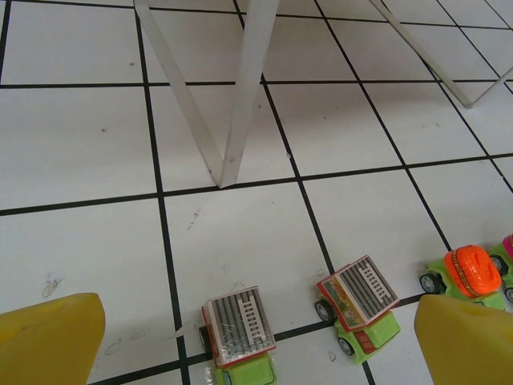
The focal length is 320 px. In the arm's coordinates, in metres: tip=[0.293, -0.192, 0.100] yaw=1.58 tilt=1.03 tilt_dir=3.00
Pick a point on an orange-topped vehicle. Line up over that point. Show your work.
Orange-topped vehicle: pixel (466, 274)
Where the gripper would land: (228, 335)
Gap right in the image ~ 0.142 m
Gap up in the image ~ 0.039 m
Image right, in the arm's axes = (cos(yaw), sin(yaw)) = (cos(1.58), sin(1.58)) = (-0.009, 1.000)
Image up, in the arm's axes = (-sin(yaw), cos(yaw)) = (-1.000, -0.009)
Move = gap right * image right + gap up * image up = 0.142 * (-0.009, 1.000) + 0.039 * (-1.000, -0.009) = (-0.040, 0.142) m
Target = tip + move = (0.293, -0.192) + (-0.040, 0.142) = (0.253, -0.050) m
Distance to move = sqrt((-0.040)**2 + 0.142**2) = 0.148 m
Lined up already (within 0.02 m)? 0.148 >= 0.02, so no
